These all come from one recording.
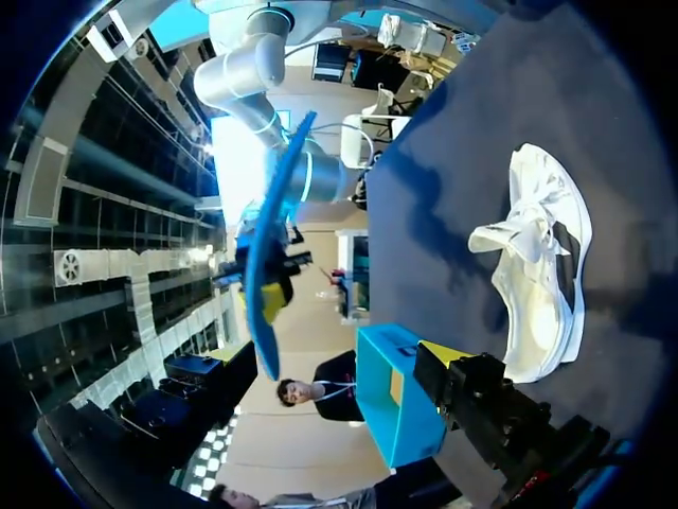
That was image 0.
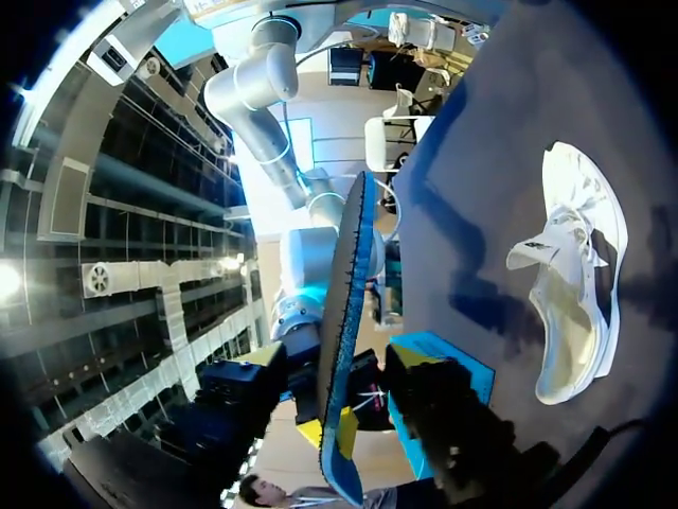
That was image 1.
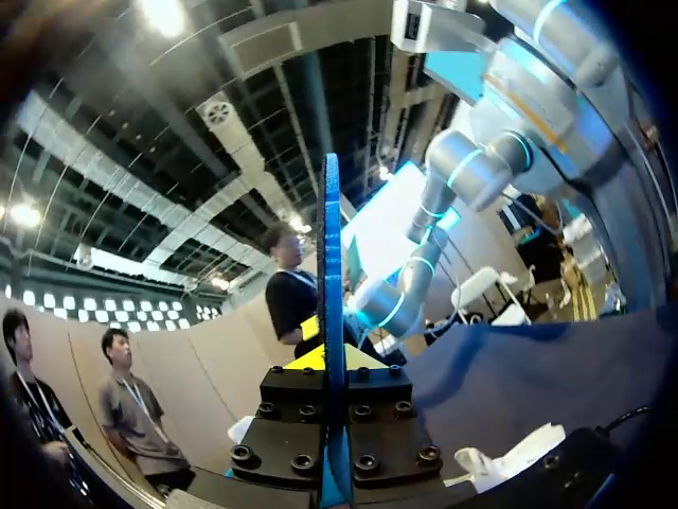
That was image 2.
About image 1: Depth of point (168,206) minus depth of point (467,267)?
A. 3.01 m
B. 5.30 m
A.
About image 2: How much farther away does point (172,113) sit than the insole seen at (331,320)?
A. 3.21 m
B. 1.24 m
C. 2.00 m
C.
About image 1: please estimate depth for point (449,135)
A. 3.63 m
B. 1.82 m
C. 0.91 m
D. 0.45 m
D.
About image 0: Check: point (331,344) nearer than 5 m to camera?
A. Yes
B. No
A.
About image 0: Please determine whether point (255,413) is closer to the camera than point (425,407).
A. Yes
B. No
B.
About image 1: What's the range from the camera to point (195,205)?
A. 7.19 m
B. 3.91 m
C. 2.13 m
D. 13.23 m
B.
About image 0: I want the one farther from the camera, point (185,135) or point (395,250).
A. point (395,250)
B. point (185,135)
B.
